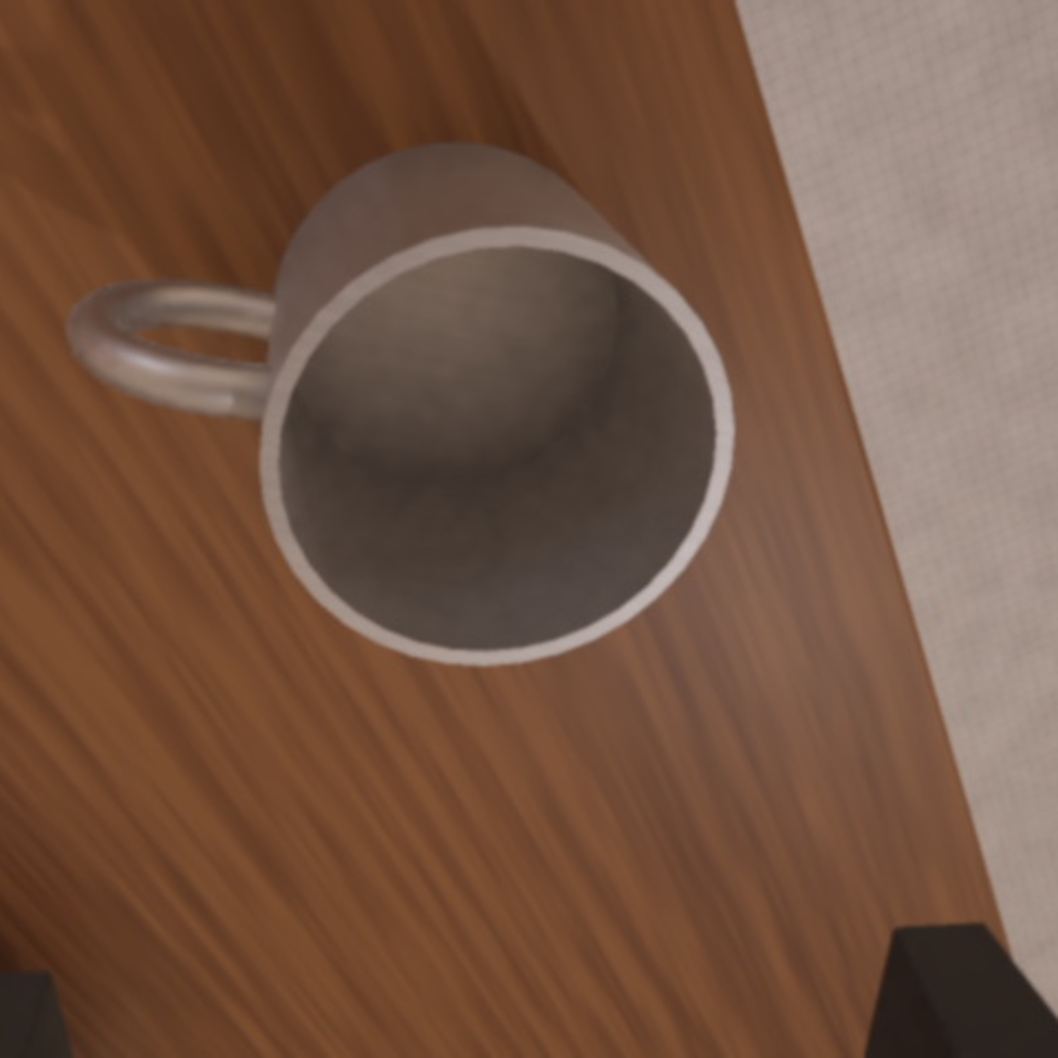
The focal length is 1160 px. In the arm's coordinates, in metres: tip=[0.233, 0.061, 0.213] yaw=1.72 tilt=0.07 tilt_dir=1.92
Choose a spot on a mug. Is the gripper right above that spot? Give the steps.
Mug: pixel (455, 404)
Spot straight below the gripper: (382, 413)
Offset right in the image: about 0.017 m
Offset up in the image: about 0.001 m
Image right, in the arm's axes = (cos(yaw), sin(yaw)) = (cos(1.72), sin(1.72)) = (-0.149, 0.989)
Image up, in the arm's axes = (-sin(yaw), cos(yaw)) = (-0.989, -0.149)
Move = offset right * image right + offset up * image up = 0.017 * (-0.149, 0.989) + 0.001 * (-0.989, -0.149) = (-0.004, 0.017) m
Target = tip + move = (0.233, 0.061) + (-0.004, 0.017) = (0.229, 0.078) m
Length of the move = sqrt((-0.004)^2 + 0.017^2) = 0.017 m
Lined up (within 0.02 m)? 0.017 < 0.02, so yes
